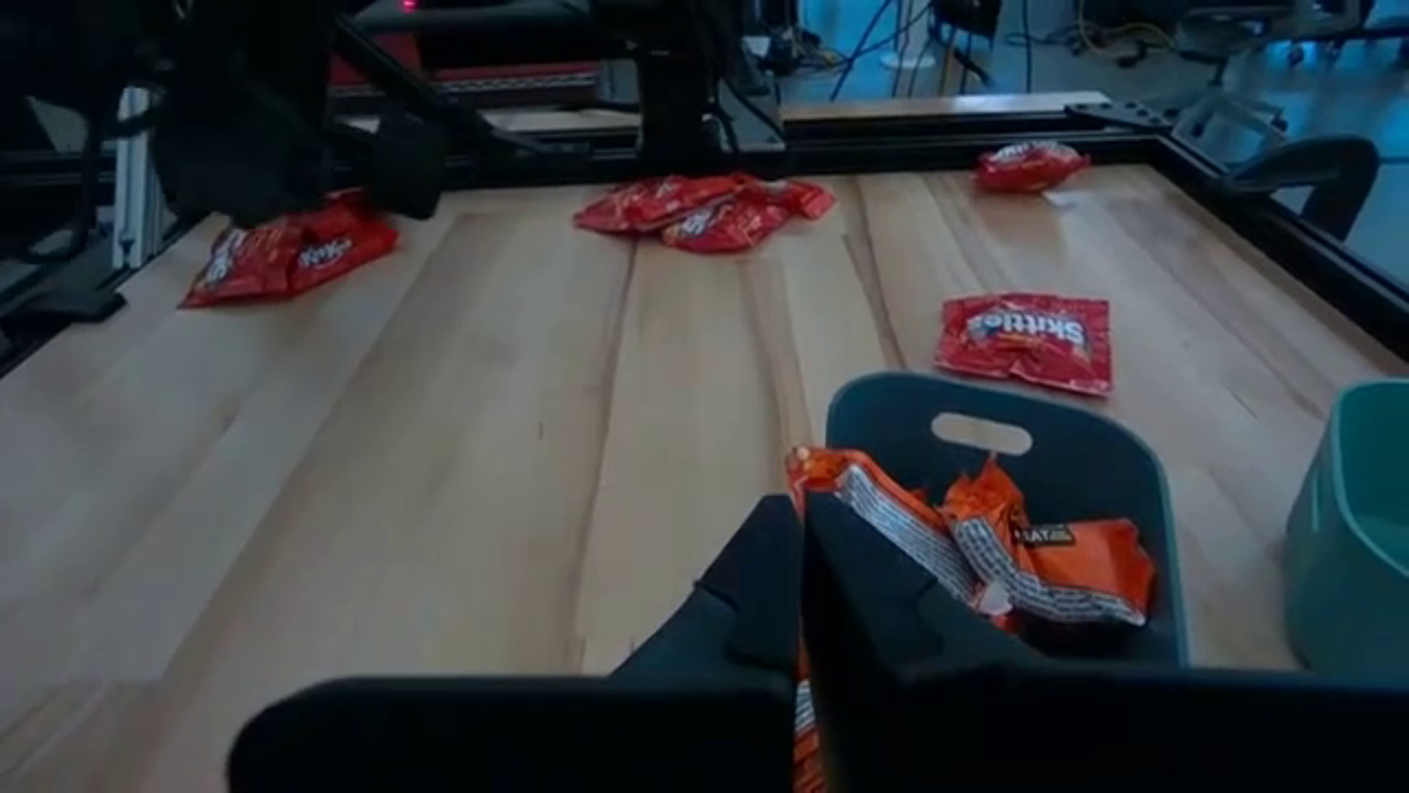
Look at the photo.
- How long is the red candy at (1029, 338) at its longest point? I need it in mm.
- Approximately 80 mm.
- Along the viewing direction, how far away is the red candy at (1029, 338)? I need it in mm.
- Its depth is about 353 mm.
